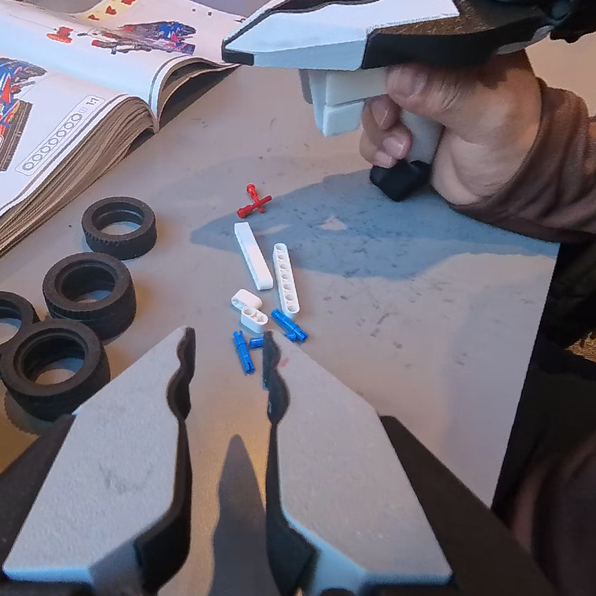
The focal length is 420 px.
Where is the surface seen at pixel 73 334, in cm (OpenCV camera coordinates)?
(-10.2, 1.7, 17.5)

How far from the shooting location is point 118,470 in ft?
0.233

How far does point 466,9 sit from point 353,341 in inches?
5.99

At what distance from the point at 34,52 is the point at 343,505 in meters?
0.415

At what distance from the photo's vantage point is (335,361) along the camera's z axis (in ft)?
0.715

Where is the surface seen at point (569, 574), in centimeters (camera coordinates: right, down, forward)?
(13.7, 14.5, 21.8)

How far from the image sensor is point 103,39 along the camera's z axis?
346mm

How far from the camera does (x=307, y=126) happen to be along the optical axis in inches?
15.06

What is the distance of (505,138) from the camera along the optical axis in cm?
27.3

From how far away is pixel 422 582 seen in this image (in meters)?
0.060

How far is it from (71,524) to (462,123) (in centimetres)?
26.9

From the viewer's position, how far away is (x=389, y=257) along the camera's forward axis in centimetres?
28.2

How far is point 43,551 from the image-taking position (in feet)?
0.177

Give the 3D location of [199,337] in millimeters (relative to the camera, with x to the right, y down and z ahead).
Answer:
(-53, 22, 212)

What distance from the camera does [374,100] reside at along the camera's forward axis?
275mm
